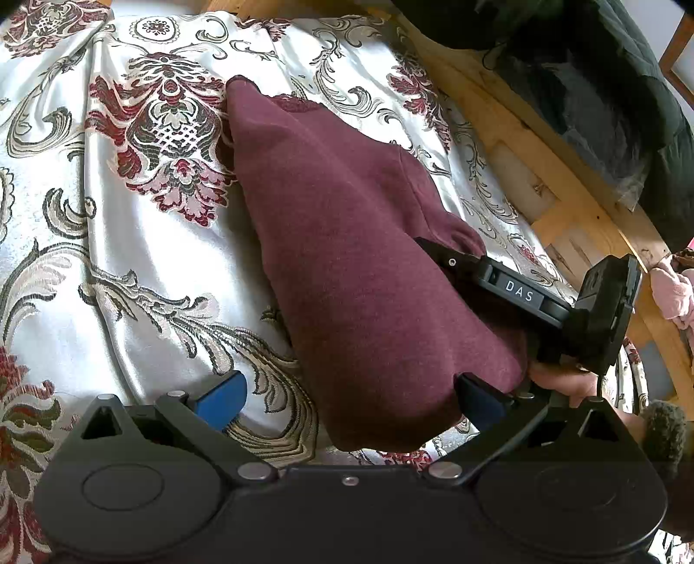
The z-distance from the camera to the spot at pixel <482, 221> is forty-one centimetres.
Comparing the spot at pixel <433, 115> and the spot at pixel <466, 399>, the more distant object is the spot at pixel <433, 115>.
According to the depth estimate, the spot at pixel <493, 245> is thirty-five centimetres from the camera.
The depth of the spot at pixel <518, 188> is forty-eight centimetres.
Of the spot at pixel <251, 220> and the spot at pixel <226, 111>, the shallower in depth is the spot at pixel <251, 220>.
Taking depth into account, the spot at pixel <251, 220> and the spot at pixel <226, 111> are twelve centimetres apart.
